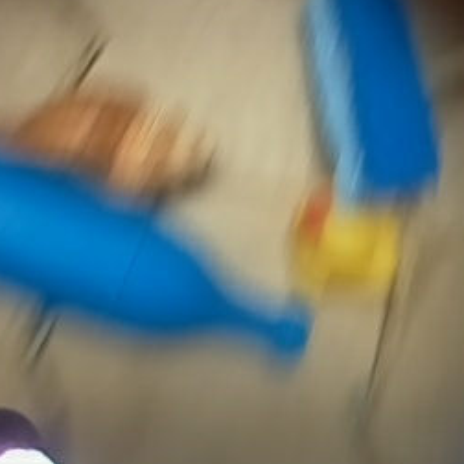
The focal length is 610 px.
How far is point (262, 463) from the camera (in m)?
0.183
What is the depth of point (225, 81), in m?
0.190
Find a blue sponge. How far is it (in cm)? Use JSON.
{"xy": [359, 41], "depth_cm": 17.5}
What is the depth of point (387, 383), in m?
0.190
